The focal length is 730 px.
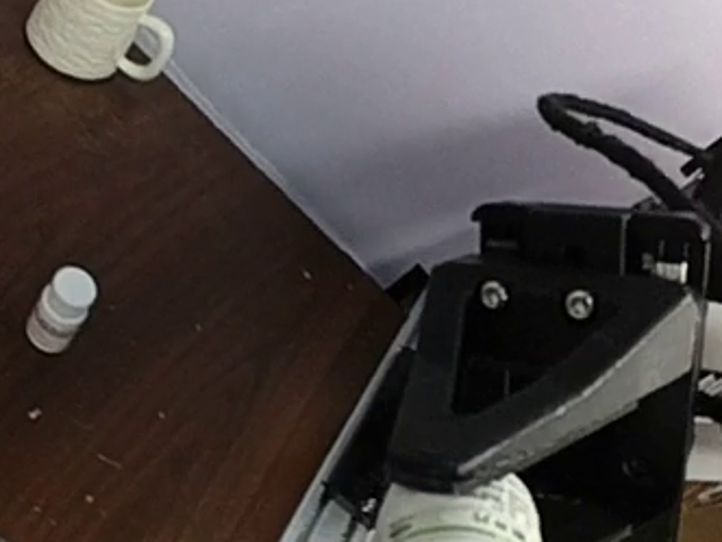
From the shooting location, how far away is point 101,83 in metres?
0.65

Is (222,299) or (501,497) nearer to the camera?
(501,497)

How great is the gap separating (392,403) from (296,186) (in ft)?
0.91

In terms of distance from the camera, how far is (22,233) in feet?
1.65

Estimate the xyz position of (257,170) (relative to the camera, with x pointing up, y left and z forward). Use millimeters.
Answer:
(100, 104, 724)

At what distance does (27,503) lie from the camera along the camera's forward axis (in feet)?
1.30

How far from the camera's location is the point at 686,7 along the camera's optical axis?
1.875 feet

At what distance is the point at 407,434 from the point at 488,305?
0.06 m

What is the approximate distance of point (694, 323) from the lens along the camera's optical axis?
0.15 metres

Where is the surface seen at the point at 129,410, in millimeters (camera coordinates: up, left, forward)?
(-93, 160, 481)

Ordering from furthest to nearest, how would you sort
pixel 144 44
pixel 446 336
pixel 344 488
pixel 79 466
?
1. pixel 144 44
2. pixel 344 488
3. pixel 79 466
4. pixel 446 336

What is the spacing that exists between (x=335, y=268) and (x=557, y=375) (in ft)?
1.91

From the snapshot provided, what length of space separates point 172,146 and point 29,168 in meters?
0.15

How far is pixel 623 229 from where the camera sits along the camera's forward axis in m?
0.17

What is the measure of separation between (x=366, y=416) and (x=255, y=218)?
21.0 centimetres

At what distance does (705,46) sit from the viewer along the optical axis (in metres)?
0.58

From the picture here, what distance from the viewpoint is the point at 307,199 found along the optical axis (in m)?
0.80

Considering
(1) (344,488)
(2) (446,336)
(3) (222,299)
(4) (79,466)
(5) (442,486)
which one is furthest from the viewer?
(3) (222,299)

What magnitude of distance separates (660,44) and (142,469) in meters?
0.55

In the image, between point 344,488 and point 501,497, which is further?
point 344,488

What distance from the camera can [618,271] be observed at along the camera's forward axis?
17.5cm

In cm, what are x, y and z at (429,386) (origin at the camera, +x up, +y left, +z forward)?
(-2.2, -1.3, 13.7)
